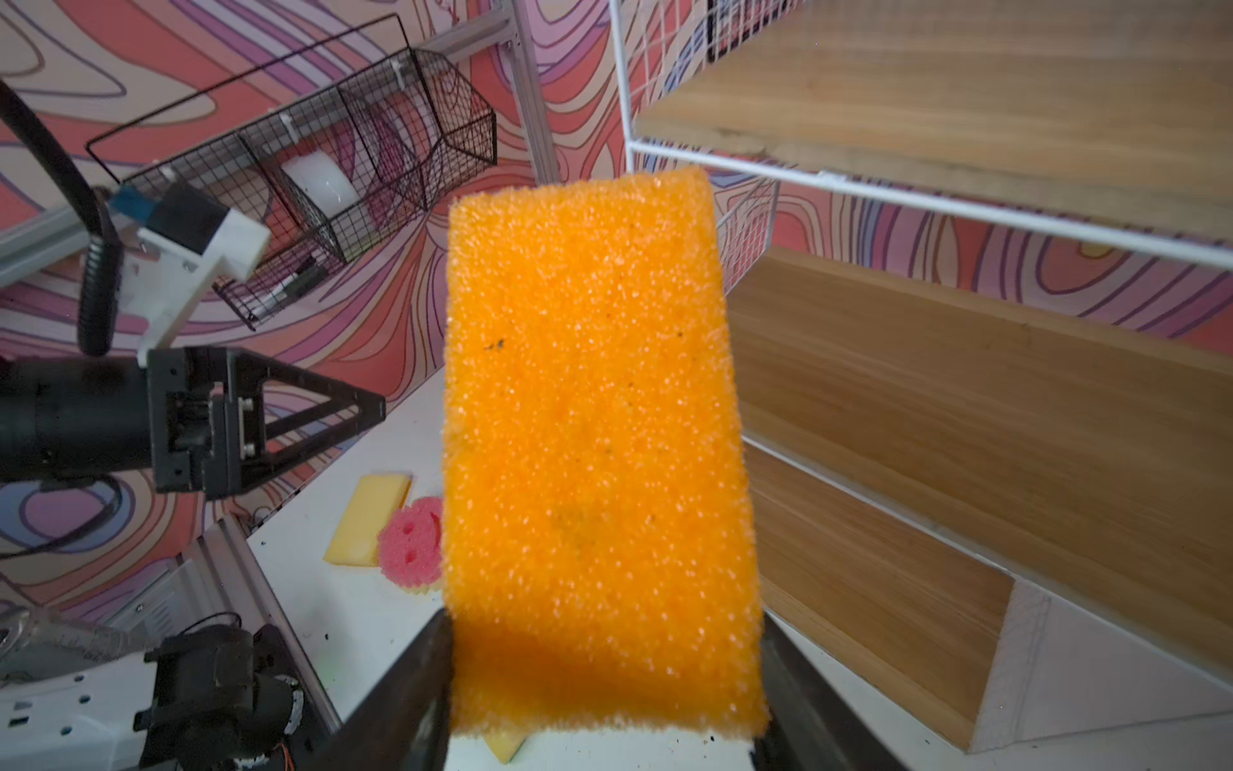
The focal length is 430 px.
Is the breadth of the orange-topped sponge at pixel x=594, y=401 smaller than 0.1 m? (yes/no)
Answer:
Yes.
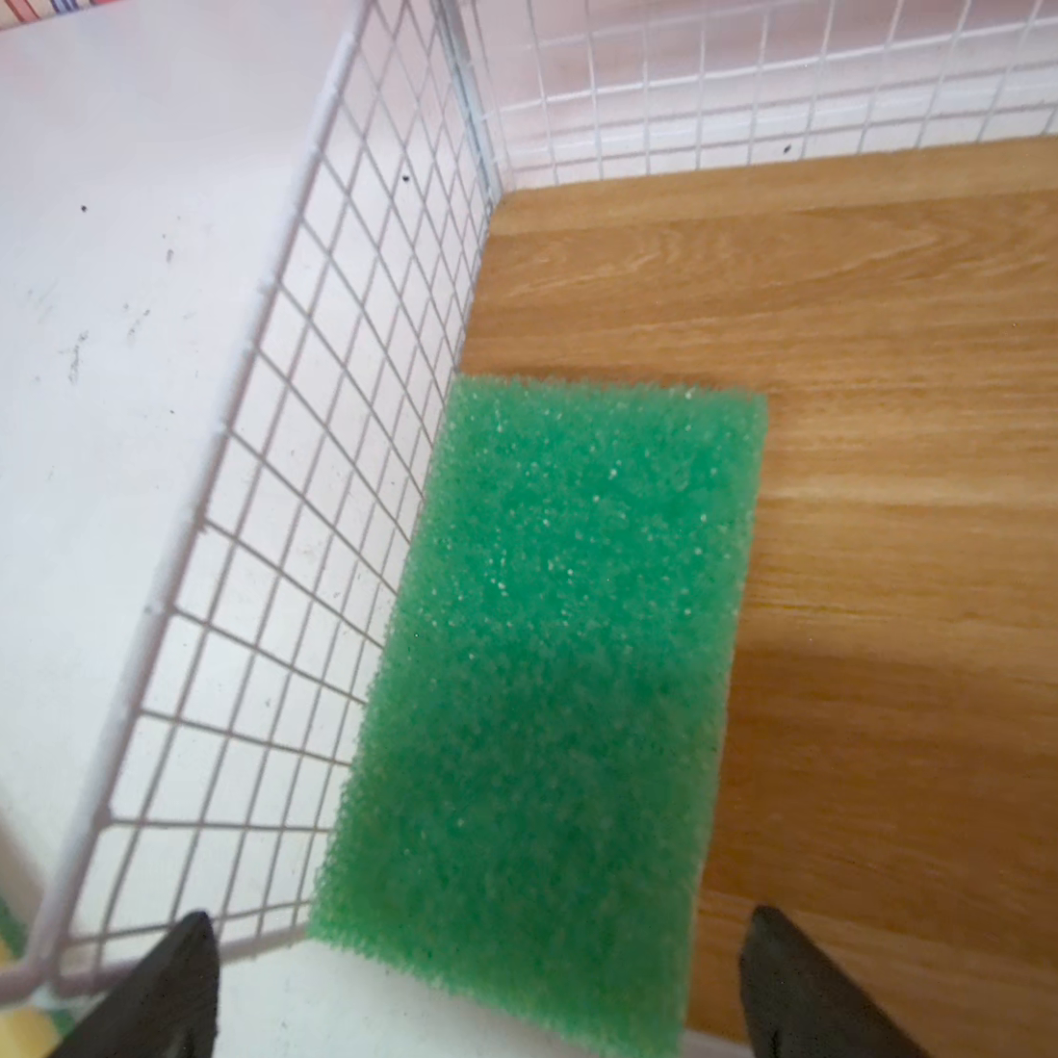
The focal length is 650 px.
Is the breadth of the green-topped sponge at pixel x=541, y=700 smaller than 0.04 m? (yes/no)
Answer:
No.
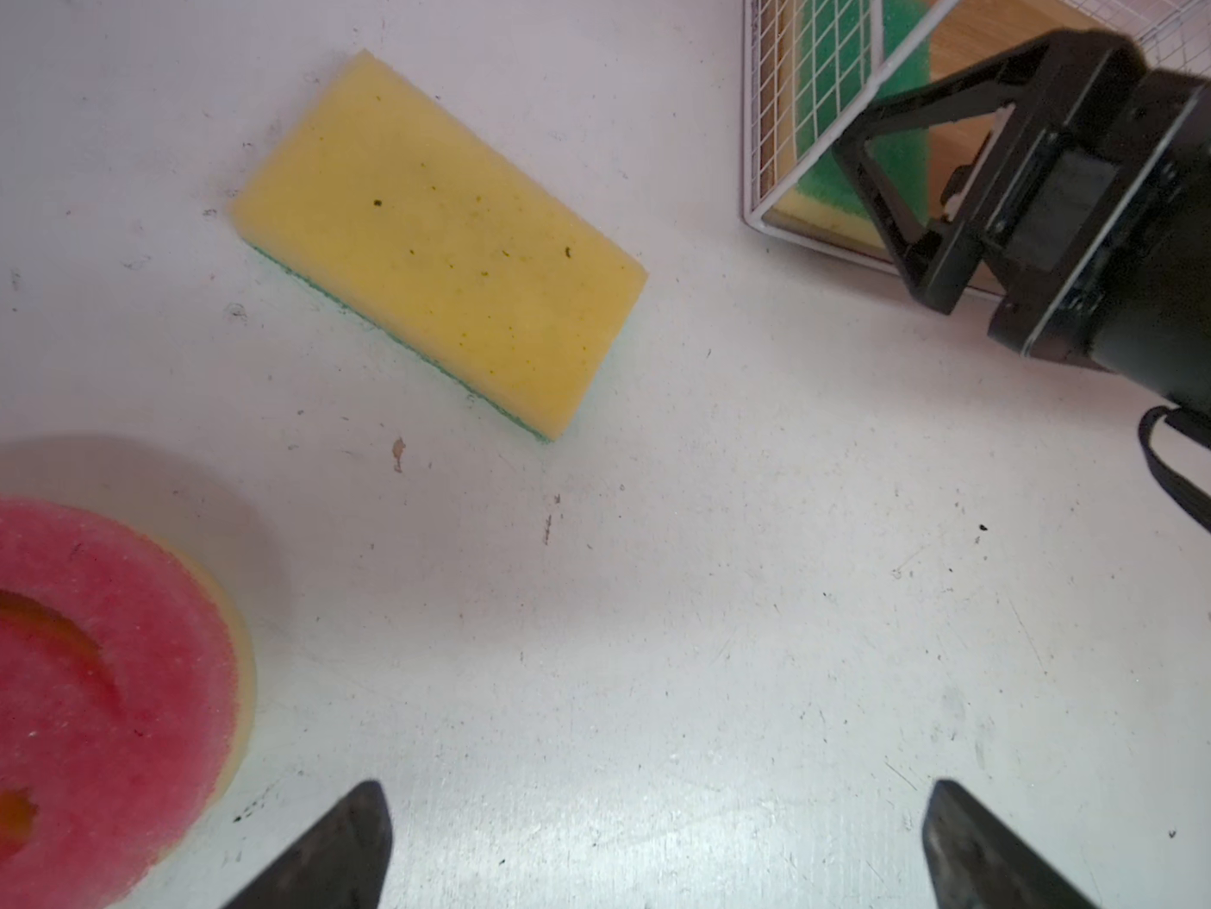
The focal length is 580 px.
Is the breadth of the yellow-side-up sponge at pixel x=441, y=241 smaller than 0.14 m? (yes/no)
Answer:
Yes.
